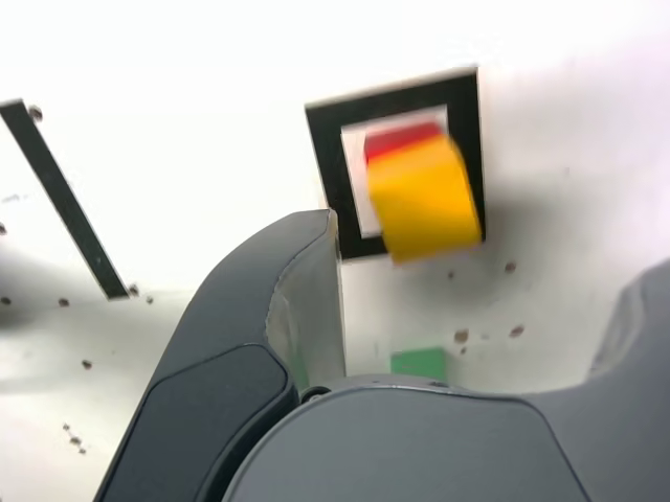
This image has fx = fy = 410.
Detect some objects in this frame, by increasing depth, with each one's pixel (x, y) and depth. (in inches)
- yellow and red block: [421, 195]; 7.1 in
- black square frame: [458, 90]; 8.9 in
- black strip: [40, 161]; 10.6 in
- green block: [431, 363]; 12.2 in

